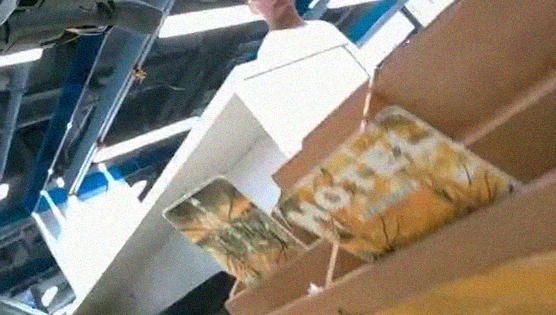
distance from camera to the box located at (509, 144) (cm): 14
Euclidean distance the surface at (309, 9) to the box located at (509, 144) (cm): 363
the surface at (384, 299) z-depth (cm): 16
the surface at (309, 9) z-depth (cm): 359
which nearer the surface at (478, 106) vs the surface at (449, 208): surface at (449, 208)
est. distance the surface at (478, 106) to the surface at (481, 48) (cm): 3
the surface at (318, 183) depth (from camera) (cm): 14
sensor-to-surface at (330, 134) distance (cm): 30
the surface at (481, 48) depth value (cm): 23
